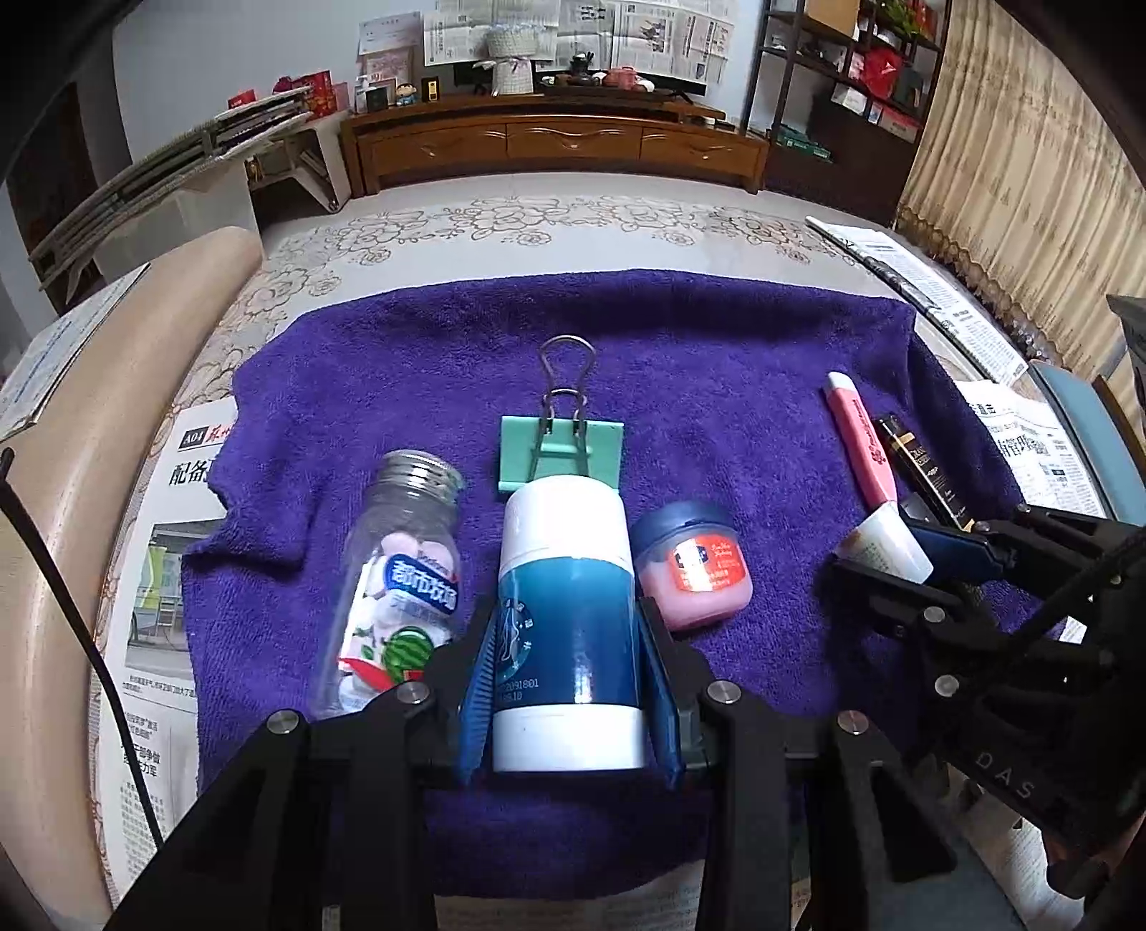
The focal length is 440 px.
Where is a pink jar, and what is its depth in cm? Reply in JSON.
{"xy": [690, 563], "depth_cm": 12.0}
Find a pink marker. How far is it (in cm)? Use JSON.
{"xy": [869, 460], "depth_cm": 15.5}
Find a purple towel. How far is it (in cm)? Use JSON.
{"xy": [710, 369], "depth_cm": 19.2}
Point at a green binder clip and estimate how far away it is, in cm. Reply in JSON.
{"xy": [538, 447], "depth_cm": 14.3}
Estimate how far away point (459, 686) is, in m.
0.078
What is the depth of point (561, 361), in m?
0.187
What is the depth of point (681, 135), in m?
1.338
